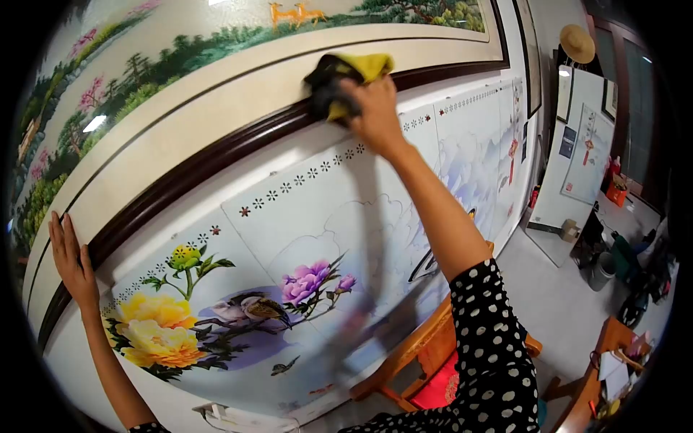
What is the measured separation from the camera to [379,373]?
40.9 cm

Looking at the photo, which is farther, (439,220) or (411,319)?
(411,319)

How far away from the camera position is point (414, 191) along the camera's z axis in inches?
12.52

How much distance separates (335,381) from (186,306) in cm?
75.6

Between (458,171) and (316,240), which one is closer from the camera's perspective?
(316,240)

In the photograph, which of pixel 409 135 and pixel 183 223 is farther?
pixel 409 135

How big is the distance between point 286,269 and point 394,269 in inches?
13.34

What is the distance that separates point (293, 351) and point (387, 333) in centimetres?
43.2

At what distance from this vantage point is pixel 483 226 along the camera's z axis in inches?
38.55

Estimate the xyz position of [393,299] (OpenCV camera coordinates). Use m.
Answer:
(0.156, 0.319, 0.691)

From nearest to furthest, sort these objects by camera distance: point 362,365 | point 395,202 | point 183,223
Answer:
point 183,223 < point 395,202 < point 362,365

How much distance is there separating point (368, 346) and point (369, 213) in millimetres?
612

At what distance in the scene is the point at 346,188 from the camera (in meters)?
0.421

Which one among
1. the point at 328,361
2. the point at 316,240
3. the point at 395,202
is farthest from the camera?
the point at 328,361

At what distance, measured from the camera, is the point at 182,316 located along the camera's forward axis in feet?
1.000

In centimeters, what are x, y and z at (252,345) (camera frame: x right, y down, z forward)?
(-23.0, 34.1, 42.3)

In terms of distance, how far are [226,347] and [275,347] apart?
133 millimetres

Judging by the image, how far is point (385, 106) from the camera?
0.310m

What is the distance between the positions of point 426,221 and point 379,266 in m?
0.295

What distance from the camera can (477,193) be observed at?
78.6cm

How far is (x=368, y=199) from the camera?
0.461 meters

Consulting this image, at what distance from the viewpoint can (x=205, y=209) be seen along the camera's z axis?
0.295 metres

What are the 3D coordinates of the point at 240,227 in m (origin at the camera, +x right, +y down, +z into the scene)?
(-0.174, 0.037, 0.332)
